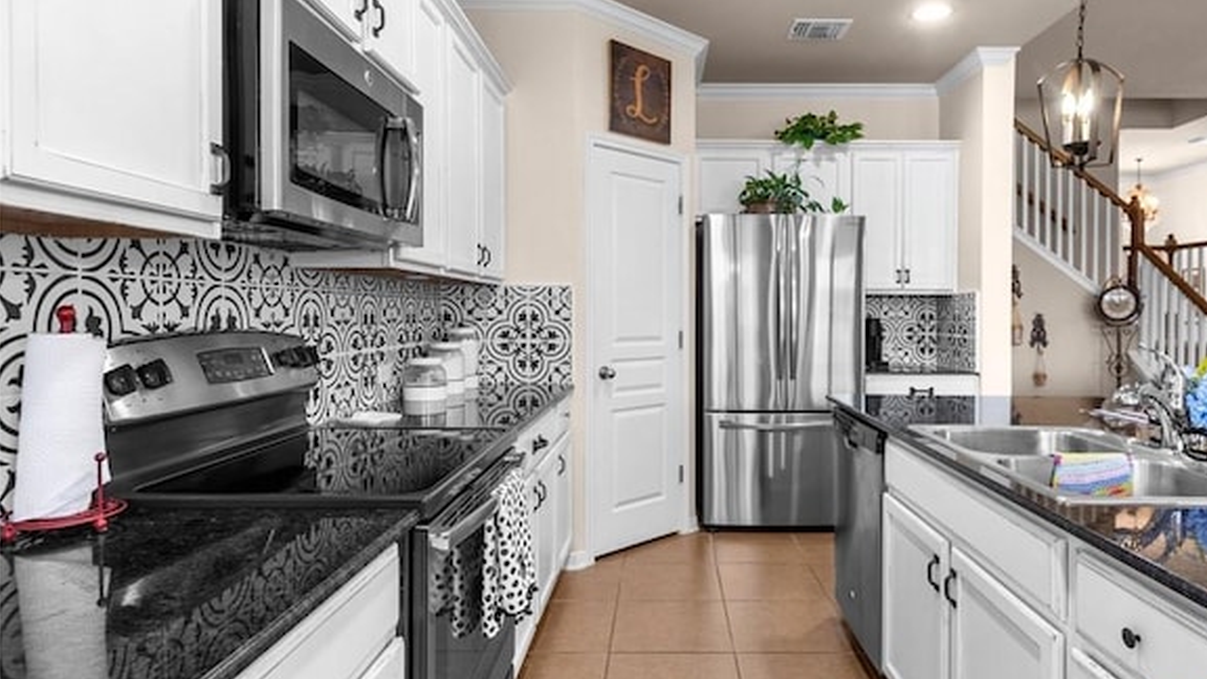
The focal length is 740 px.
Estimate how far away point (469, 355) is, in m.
3.329
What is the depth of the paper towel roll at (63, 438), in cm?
113.7
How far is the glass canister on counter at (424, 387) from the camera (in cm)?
272.4
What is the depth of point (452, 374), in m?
2.986
